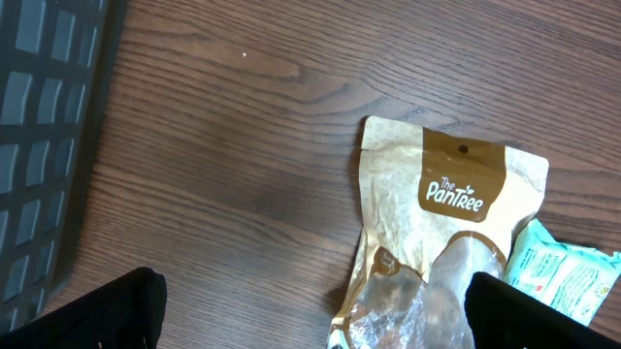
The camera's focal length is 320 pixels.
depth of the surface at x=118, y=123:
24.9 cm
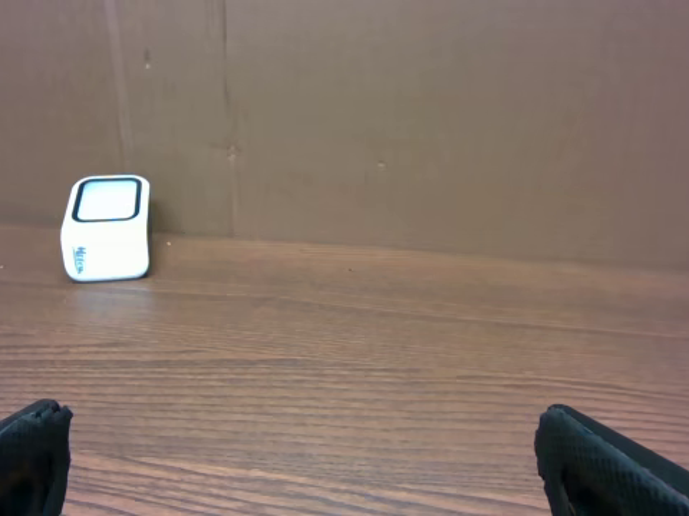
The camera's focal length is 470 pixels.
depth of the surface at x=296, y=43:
53.3 cm
